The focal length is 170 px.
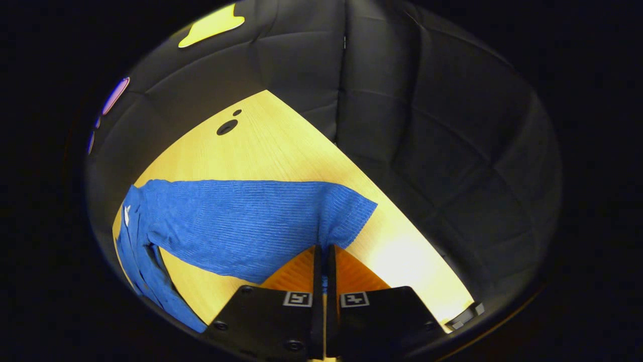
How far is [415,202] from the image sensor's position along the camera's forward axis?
562 millimetres

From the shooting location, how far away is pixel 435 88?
0.237 m

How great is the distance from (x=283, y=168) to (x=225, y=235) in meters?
0.118

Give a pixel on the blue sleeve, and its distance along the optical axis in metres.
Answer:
(241, 221), 0.163 metres

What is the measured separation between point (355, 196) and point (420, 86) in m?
0.377

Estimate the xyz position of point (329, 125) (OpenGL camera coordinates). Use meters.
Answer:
(0.030, 0.288, -0.643)

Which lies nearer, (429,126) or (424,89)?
(424,89)

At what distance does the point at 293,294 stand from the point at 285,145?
8.01 inches

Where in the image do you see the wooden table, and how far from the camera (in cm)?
(281, 146), 21.8 cm

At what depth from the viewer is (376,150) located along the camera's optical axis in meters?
0.575

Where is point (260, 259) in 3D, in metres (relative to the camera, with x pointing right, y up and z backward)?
(-0.062, -0.084, -0.136)

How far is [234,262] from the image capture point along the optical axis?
0.432 feet

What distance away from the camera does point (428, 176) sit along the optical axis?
0.440 meters

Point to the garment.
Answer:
(138, 251)

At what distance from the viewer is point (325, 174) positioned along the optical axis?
0.186m

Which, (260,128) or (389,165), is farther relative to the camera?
(389,165)

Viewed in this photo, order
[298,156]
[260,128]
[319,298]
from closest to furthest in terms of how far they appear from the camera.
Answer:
1. [319,298]
2. [298,156]
3. [260,128]

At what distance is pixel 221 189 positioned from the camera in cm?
18.8

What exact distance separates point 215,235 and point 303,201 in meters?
0.120

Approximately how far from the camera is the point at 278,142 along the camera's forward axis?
224 mm
